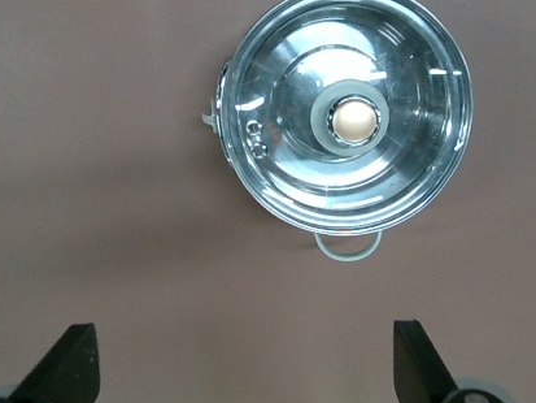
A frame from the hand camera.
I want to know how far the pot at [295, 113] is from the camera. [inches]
21.1 inches
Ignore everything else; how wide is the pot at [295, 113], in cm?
25.2 centimetres
